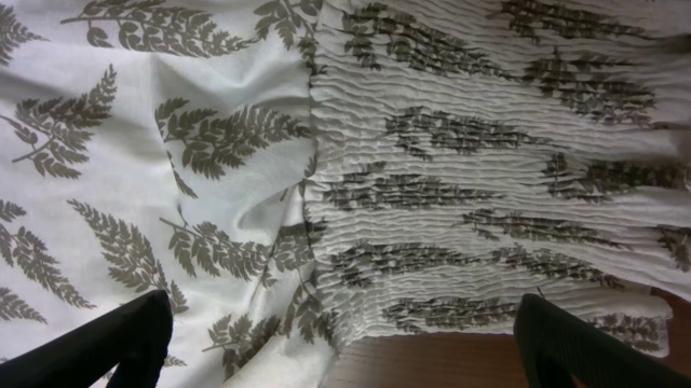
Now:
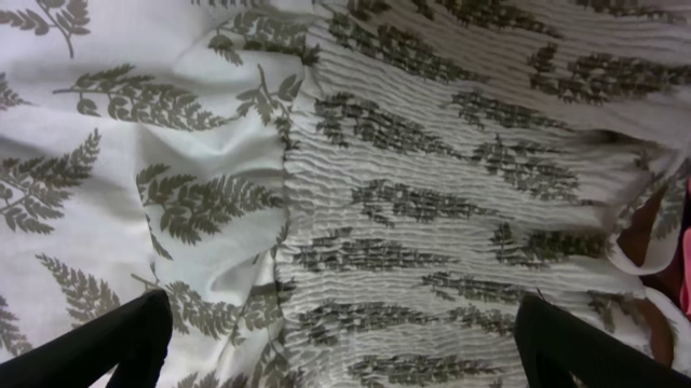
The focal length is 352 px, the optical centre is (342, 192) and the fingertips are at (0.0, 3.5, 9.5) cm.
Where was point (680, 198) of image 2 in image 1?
out of view
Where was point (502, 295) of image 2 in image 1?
[554, 233]
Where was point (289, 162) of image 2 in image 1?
[316, 88]
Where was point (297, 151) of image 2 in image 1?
[324, 76]
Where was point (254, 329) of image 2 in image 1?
[284, 270]
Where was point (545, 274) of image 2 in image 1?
[606, 208]
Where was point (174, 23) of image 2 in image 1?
out of view
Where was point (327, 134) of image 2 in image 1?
[357, 55]
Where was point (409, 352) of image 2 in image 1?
[447, 294]
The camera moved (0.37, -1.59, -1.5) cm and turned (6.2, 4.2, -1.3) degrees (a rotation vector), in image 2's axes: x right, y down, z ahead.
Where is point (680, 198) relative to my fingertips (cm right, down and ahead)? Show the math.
In image 1: out of view, so can't triangulate
Depth by eye ≈ 18.3 cm
Right of the camera ≈ 17.8 cm
Down from the camera ≈ 0.3 cm
Offset = (right, down, depth) - fingertips = (17.8, 0.3, 18.3) - (0.0, 3.5, 9.5) = (17.8, -3.2, 8.8) cm
Between the fingers? no
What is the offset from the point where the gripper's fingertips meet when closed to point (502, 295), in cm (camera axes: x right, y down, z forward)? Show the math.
In image 1: (554, 233)
Lens distortion: small
With the camera's turn undone = (554, 233) rotated by (-6.2, -4.2, 1.3) degrees = (522, 274)
Disparity in y = 274 - 295 = -21 px
Pixels from centre = 274 - 192 = 82 px
Depth = (focal length · move down - pixels from centre · move ahead) / disparity = (352 · (-1.59) - 82 · (-1.5)) / (-21) = (-559.68 - (-123)) / (-21) = -436.68 / (-21) = 20.8 cm
Right of the camera ≈ 9.6 cm
Down from the camera ≈ 6.2 cm
Offset = (right, down, depth) - fingertips = (9.6, 6.2, 20.8) - (0.0, 3.5, 9.5) = (9.6, 2.7, 11.3) cm
Between the fingers? no
